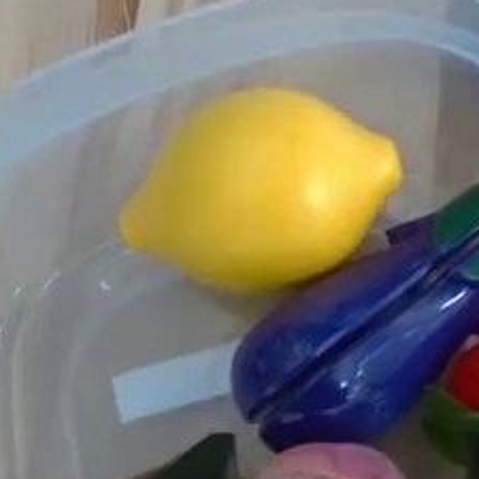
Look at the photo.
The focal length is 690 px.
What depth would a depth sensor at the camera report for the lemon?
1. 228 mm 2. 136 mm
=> 2
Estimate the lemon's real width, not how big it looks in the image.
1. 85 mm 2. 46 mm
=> 2
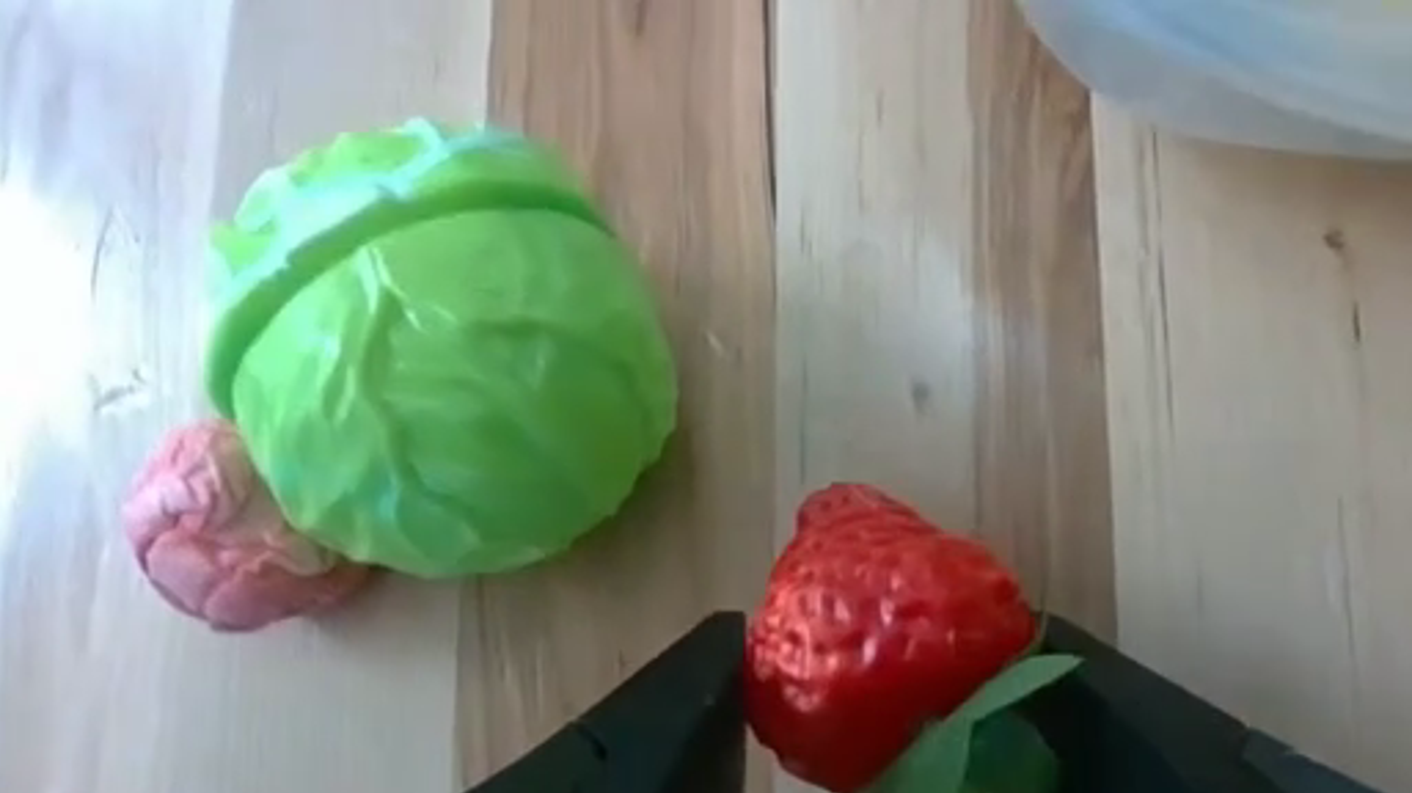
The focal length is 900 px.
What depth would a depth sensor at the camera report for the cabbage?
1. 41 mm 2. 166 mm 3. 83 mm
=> 3
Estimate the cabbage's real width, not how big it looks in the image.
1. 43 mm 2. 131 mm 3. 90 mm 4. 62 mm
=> 1
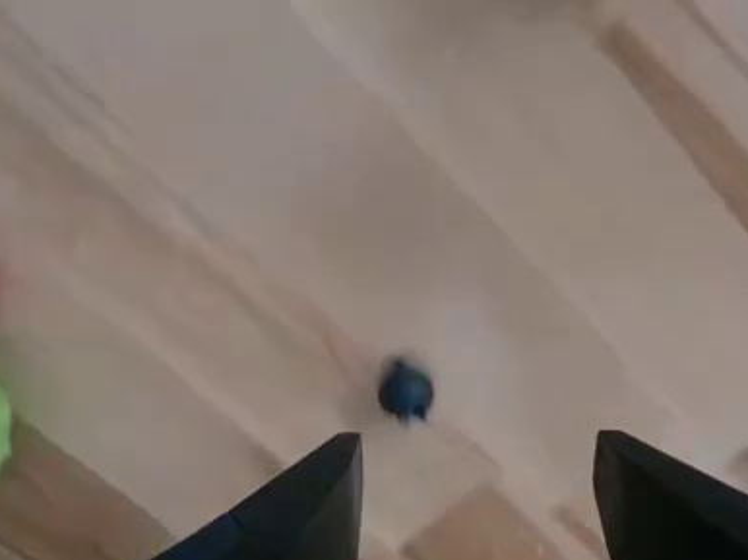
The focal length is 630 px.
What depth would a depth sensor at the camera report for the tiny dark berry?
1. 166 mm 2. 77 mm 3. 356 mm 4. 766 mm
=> 1
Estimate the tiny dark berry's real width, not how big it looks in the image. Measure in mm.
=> 15 mm
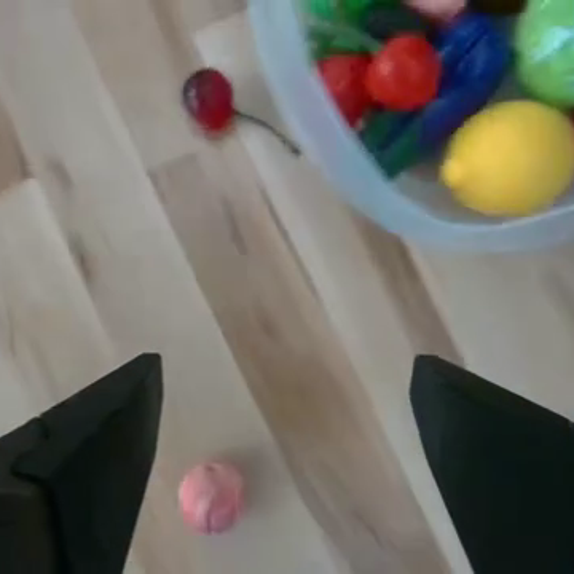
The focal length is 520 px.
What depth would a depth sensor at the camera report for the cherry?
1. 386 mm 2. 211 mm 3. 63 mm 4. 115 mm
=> 2
